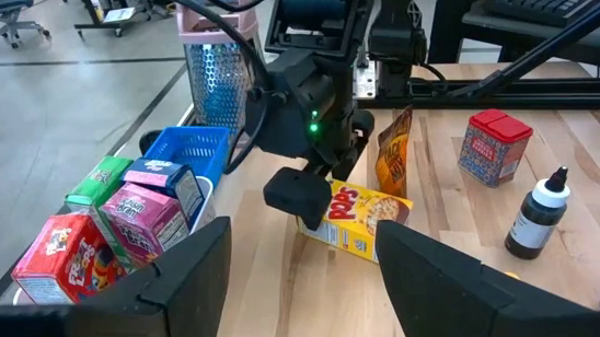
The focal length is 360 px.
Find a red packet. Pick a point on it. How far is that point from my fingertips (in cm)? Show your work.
Where the fingertips would meet: at (305, 232), depth ≈ 11.0 cm
Red packet: at (494, 144), depth ≈ 44.8 cm
Forward = object depth - fingertip depth = 44.8 - 11.0 = 33.8 cm
Right of the fingertips ≈ 27.2 cm
Down from the fingertips ≈ -5.2 cm
Straight-line distance = √(forward² + right² + down²) = √(33.8² + 27.2² + (-5.2)²) = 43.7 cm
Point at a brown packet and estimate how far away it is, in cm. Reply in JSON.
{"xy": [393, 159], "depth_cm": 44.4}
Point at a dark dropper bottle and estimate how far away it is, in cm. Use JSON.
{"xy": [534, 211], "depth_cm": 35.3}
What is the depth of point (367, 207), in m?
0.419
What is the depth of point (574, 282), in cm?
36.5
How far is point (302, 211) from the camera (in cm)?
34.2
